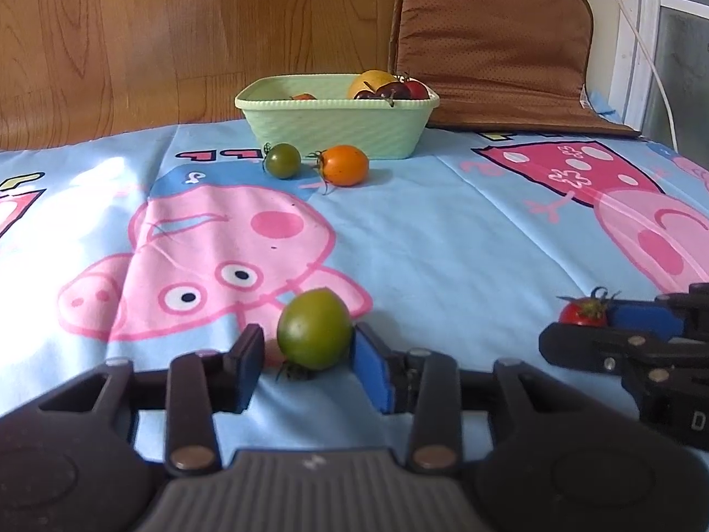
nearest pick (the pale green basket, the brown cushion) - The pale green basket
width of the orange tomato seen at (341, 165) - 36mm
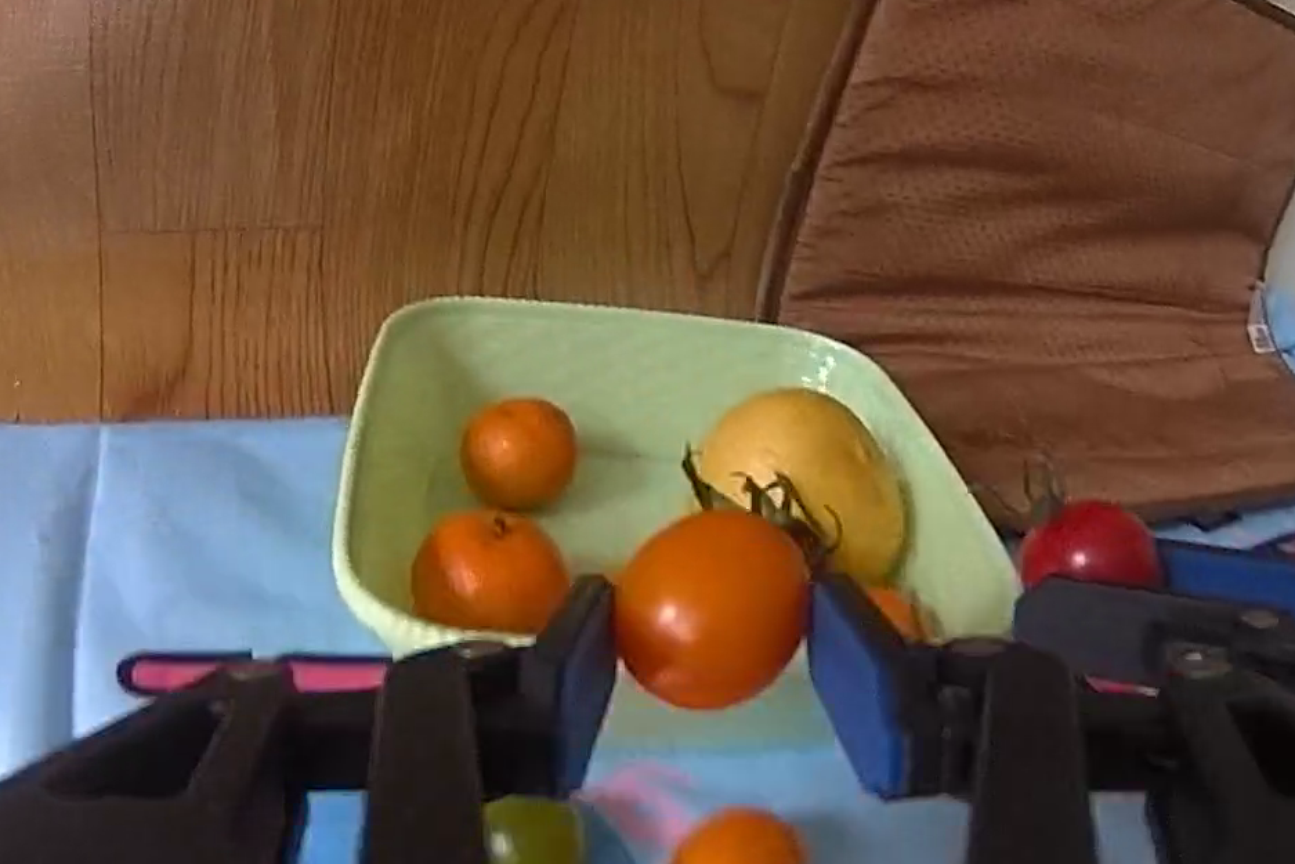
nearest pick (the brown cushion, the orange cherry tomato seen at (713, 604)) - The orange cherry tomato
width of the orange cherry tomato seen at (713, 604) - 26mm
